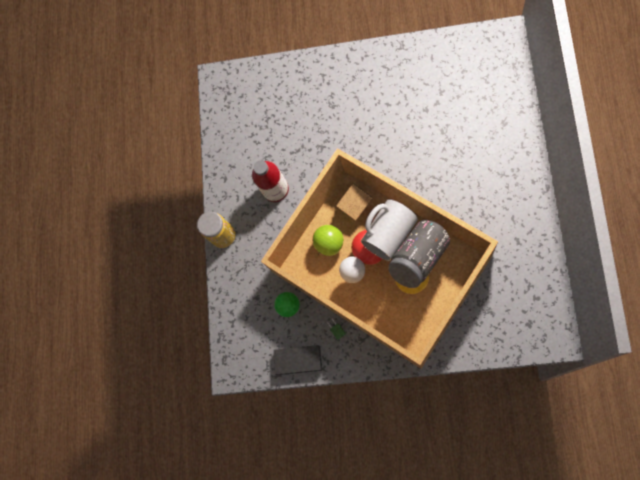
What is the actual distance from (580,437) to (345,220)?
3.358 feet

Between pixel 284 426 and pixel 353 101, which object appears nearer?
pixel 353 101

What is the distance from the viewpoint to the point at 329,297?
1620mm

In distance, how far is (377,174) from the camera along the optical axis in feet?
5.082

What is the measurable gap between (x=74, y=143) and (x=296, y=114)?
1.164 m

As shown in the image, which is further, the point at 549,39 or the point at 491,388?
the point at 491,388

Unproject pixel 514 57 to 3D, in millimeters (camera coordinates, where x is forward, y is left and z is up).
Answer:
(1694, -459, 431)

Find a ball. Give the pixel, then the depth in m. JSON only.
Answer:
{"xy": [352, 270], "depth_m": 1.535}

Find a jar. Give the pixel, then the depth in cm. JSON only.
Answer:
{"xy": [419, 254], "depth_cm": 145.7}

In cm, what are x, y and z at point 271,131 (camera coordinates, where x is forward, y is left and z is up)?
(174.3, 11.8, 26.3)

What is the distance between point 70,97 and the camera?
2615 millimetres

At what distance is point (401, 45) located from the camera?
5.726 ft

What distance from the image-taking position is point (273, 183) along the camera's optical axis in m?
1.586

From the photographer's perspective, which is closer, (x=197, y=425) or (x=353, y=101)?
(x=353, y=101)

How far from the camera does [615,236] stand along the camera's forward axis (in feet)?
7.229

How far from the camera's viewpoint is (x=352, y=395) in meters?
2.208

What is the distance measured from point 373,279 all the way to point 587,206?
49.7 cm

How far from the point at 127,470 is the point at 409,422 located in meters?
0.898

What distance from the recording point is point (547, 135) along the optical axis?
1603 mm
